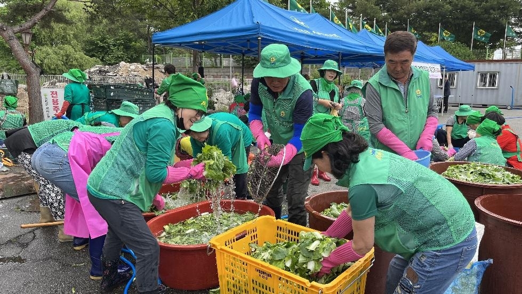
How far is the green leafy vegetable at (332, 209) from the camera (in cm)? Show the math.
Endpoints: (320, 213), (348, 204)
Real span ≈ 24.9 cm
Span in pixels = √((348 − 320)² + (213 − 204)²) = 29 px
Focal length ≈ 380 px
Distance from the camera = focal length × real span / span in pixels = 380 × 24.9 / 29 = 326.3 cm
